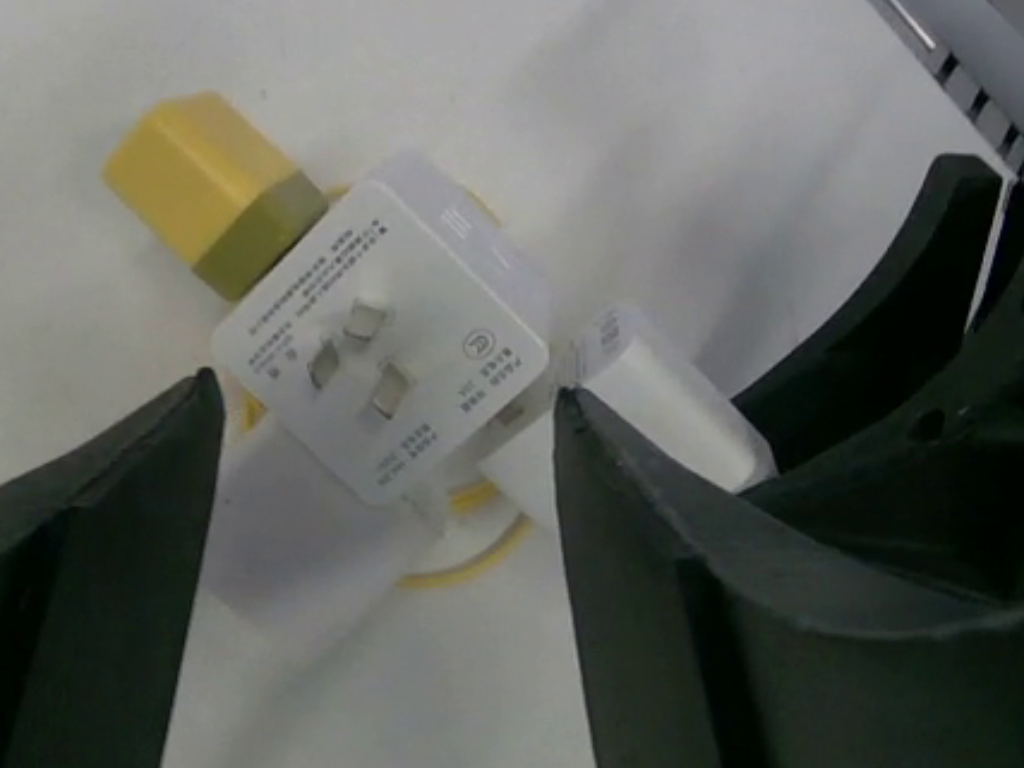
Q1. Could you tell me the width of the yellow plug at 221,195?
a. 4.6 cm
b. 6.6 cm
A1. a

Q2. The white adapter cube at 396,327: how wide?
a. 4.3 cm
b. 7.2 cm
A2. b

